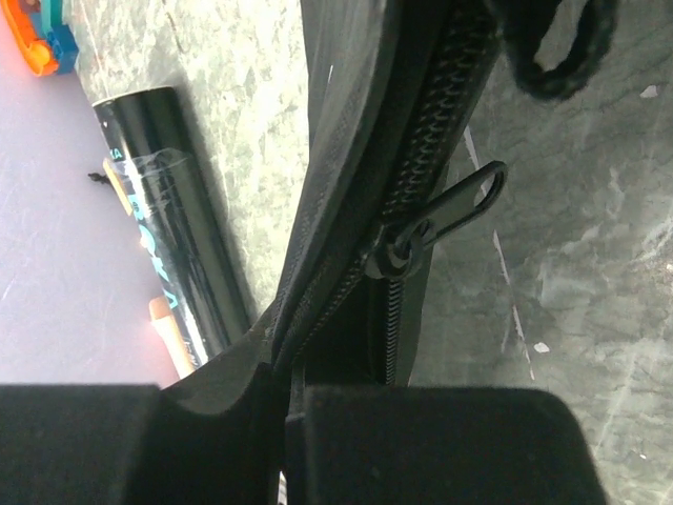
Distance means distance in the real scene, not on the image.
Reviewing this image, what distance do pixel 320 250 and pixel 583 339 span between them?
0.18m

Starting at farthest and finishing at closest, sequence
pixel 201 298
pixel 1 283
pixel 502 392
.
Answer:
1. pixel 1 283
2. pixel 201 298
3. pixel 502 392

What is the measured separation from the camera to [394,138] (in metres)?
0.07

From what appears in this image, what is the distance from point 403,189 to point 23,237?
626 millimetres

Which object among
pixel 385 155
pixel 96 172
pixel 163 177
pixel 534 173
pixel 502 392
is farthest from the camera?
pixel 96 172

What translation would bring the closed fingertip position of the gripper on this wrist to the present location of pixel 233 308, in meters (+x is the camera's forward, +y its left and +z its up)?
(0.281, 0.084, -0.035)

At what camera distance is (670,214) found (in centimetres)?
16.7

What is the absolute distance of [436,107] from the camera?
6.8cm

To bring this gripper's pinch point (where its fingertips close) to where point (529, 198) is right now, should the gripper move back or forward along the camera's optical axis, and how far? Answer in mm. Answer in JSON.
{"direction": "forward", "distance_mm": 53}

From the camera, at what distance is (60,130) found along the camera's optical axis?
583 millimetres

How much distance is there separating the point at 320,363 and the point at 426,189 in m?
0.04

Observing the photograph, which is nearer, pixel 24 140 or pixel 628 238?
pixel 628 238

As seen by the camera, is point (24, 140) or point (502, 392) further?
point (24, 140)

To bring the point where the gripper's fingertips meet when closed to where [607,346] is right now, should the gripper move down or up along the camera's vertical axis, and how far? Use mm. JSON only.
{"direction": "down", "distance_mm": 23}

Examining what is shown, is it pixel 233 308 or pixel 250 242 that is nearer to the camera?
pixel 250 242

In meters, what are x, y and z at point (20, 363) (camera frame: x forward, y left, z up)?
(0.544, 0.395, -0.139)

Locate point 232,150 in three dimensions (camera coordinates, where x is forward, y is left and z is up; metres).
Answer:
(0.359, 0.083, 0.081)

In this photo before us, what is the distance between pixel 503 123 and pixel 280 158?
0.539ft

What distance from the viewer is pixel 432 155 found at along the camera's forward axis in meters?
0.07

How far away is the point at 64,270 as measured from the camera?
580mm

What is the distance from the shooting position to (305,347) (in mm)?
95

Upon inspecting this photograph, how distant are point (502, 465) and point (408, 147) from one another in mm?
51

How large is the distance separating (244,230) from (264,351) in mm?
309

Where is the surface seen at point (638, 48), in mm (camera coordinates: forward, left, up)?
(154, -99, 67)

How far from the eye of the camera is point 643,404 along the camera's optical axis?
202 mm

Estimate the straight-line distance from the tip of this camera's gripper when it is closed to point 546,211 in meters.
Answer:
0.12

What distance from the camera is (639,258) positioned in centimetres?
18.0
